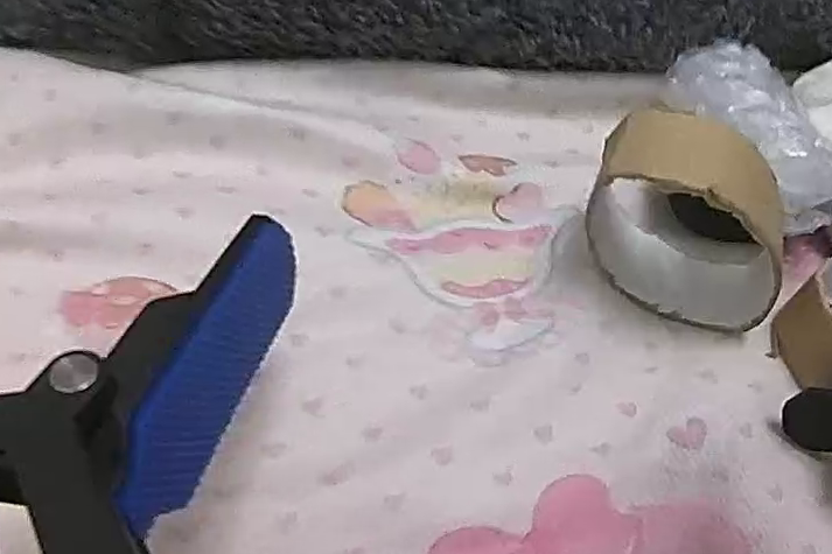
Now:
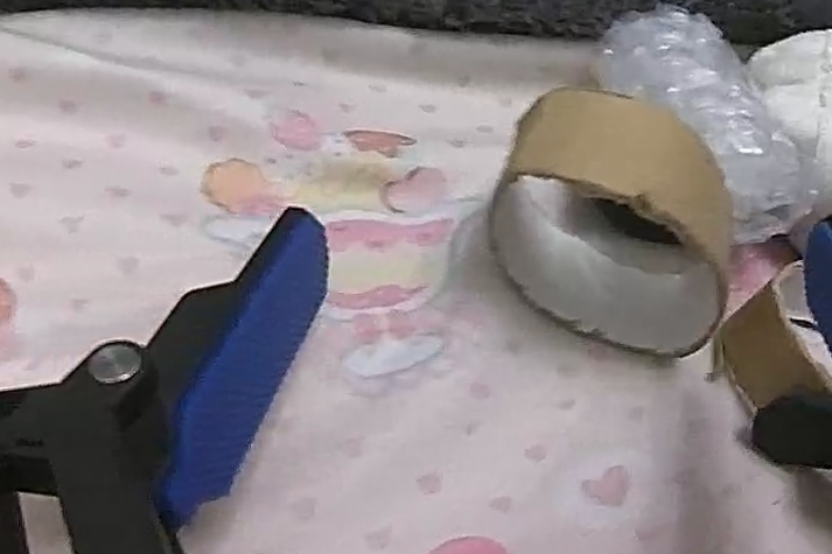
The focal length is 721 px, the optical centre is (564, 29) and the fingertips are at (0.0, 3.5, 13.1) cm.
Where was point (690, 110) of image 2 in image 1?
[746, 123]
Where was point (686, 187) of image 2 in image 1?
[746, 183]
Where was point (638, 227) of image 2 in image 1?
[707, 223]
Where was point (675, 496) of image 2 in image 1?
[743, 443]
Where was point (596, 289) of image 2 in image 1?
[673, 279]
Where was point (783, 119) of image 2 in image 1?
[820, 131]
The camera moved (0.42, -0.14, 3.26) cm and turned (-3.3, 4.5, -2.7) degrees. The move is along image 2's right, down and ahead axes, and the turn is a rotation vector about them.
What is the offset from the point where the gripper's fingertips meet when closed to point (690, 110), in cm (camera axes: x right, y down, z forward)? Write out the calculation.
Match in image 1: (746, 123)
Lens distortion: too large to triangulate
Depth ≈ 14.8 cm
Right of the camera = (x − centre x) × depth / focal length = (690 − 564) × 14.8 / 721 = 2.6 cm
Down from the camera = (y − centre y) × depth / focal length = (110 − 29) × 14.8 / 721 = 1.7 cm
Offset = (right, down, depth) − fingertips = (2.6, 1.7, 14.8) − (0.0, 3.5, 13.1) = (2.6, -1.8, 1.7) cm
Between the fingers? no
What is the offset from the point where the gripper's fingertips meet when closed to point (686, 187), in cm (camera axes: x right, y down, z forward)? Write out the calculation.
Match in image 1: (746, 183)
Lens distortion: small
With the camera's turn undone = (746, 183) rotated by (3.3, -4.5, 2.7) degrees = (679, 145)
Parallax in y = 145 − 187 = -42 px
Pixels from centre = 145 − 29 = 116 px
Depth = (focal length × move down − pixels from centre × move ahead) / parallax = (721 × (-0.14) − 116 × 3.26) / (-42) = (-100.94 − 378.16) / (-42) = -479.1 / (-42) = 11.4 cm
Right of the camera = (x − centre x) × depth / focal length = (686 − 564) × 11.4 / 721 = 1.9 cm
Down from the camera = (y − centre y) × depth / focal length = (187 − 29) × 11.4 / 721 = 2.5 cm
Offset = (right, down, depth) − fingertips = (1.9, 2.5, 11.4) − (0.0, 3.5, 13.1) = (1.9, -1.0, -1.7) cm
Between the fingers? maybe
